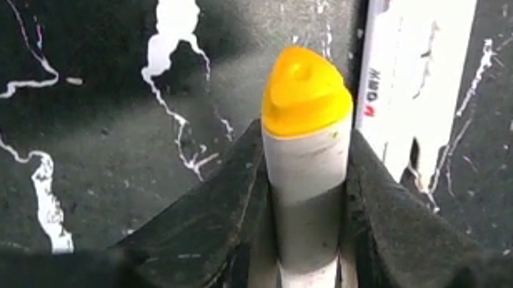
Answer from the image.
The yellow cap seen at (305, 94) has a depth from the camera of 108 mm.
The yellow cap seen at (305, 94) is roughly 14 mm across.
